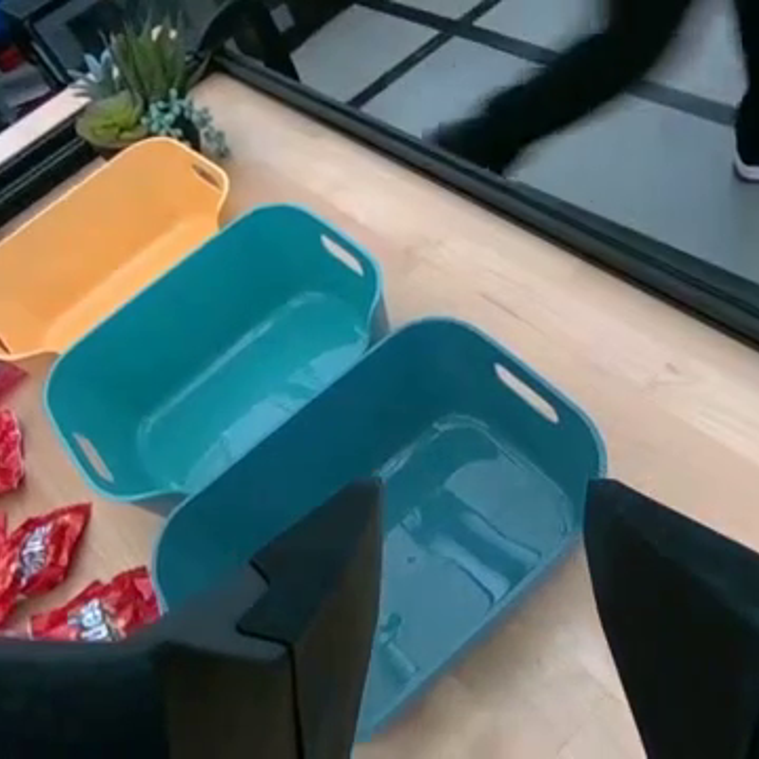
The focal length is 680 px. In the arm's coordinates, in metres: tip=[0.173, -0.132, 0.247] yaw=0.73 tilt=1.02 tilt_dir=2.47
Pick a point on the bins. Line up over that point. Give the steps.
Bins: at (464, 580)
Where the gripper would land: (601, 746)
Offset right in the picture: about -0.058 m
Offset up in the picture: about 0.082 m
Picture right, in the arm's axes = (cos(yaw), sin(yaw)) = (cos(0.73), sin(0.73)) = (0.745, 0.667)
Picture up, in the arm's axes = (-sin(yaw), cos(yaw)) = (-0.667, 0.745)
Move = offset right * picture right + offset up * picture up = -0.058 * (0.745, 0.667) + 0.082 * (-0.667, 0.745) = (-0.098, 0.022) m
Target = tip + move = (0.173, -0.132) + (-0.098, 0.022) = (0.075, -0.110) m
Distance to move = sqrt((-0.098)^2 + 0.022^2) = 0.100 m
Lined up already (within 0.02 m)? 0.100 >= 0.02, so no
